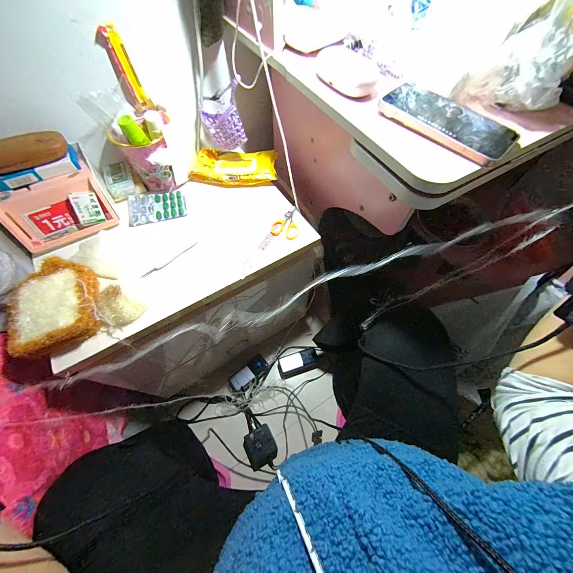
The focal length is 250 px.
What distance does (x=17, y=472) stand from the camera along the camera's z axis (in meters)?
0.339

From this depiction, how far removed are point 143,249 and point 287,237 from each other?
28.3 centimetres

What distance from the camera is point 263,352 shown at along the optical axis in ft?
2.750

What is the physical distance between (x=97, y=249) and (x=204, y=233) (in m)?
0.195

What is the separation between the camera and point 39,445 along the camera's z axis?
376 millimetres

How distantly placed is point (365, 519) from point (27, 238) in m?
0.665

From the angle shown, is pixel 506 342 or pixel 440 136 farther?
pixel 506 342

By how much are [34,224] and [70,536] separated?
0.497 m

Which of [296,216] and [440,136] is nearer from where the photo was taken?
[440,136]

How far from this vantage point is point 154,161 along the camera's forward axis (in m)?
0.489

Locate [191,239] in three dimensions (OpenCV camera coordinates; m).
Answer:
(-0.194, -0.096, 0.509)

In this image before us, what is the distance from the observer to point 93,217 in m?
0.488

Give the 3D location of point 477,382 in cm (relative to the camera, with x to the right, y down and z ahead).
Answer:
(45.0, 22.6, 58.3)

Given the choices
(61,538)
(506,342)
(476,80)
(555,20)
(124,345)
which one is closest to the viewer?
(555,20)

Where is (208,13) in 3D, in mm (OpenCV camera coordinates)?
(-136, -479, 435)

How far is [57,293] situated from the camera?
399 millimetres

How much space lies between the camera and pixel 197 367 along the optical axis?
2.496 feet

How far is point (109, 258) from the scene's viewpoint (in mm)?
459

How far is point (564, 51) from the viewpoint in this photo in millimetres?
266

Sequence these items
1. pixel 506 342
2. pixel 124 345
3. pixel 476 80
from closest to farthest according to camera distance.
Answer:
pixel 476 80 → pixel 124 345 → pixel 506 342

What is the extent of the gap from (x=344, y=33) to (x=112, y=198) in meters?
0.540

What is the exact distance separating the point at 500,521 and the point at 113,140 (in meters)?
0.715

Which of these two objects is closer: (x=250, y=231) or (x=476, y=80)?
(x=476, y=80)
